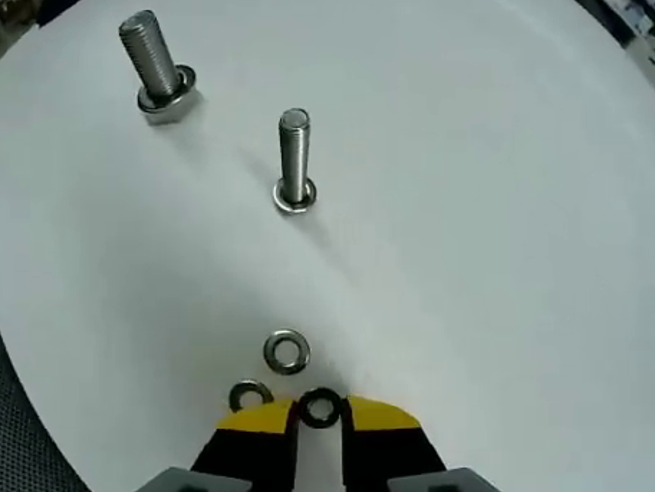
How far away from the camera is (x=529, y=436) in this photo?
4.70 inches

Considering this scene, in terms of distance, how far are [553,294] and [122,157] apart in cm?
26.3

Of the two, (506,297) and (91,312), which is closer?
(91,312)

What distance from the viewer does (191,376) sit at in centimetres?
11.4

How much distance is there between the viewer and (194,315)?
122mm

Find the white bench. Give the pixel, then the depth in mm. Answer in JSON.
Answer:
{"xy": [513, 209], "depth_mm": 154}

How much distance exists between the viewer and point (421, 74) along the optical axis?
0.175 meters

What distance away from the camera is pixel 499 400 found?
124mm

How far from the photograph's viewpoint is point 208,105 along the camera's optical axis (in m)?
0.152

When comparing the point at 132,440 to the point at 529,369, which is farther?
the point at 529,369

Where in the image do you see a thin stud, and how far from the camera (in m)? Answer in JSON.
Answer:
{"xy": [293, 157], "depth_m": 0.099}

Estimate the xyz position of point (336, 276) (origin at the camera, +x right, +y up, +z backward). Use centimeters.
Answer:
(0.4, -1.3, -13.3)

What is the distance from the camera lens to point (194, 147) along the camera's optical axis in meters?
0.144

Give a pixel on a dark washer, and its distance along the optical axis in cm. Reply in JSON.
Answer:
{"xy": [319, 407], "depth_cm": 11.6}

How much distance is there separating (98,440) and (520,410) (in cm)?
22.5

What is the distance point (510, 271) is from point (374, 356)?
0.088 m

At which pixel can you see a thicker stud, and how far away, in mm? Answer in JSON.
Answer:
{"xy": [152, 59], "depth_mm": 110}

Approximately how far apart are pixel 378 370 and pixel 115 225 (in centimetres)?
14.7

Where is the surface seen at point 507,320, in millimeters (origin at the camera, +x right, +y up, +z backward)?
(95, -37, -136)

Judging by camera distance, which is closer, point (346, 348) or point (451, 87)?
point (346, 348)

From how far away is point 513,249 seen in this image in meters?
0.147
